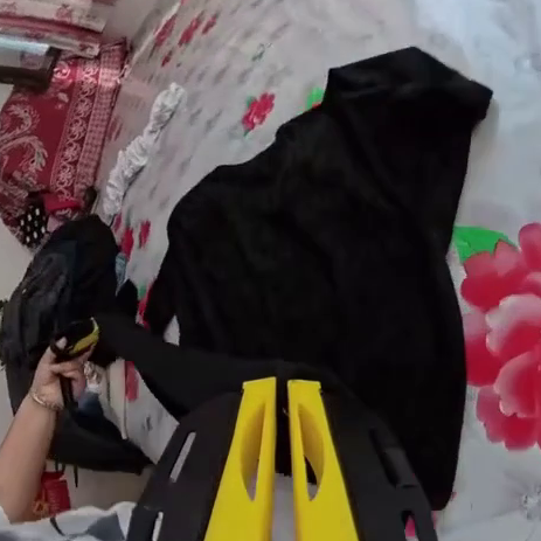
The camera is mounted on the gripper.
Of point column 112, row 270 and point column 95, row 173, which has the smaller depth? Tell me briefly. Point column 112, row 270, I think.
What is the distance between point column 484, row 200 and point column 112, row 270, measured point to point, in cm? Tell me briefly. Looks like 93.5 cm.
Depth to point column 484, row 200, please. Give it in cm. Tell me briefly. About 27.2 cm.
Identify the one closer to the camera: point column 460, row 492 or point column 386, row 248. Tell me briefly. I'd say point column 460, row 492.
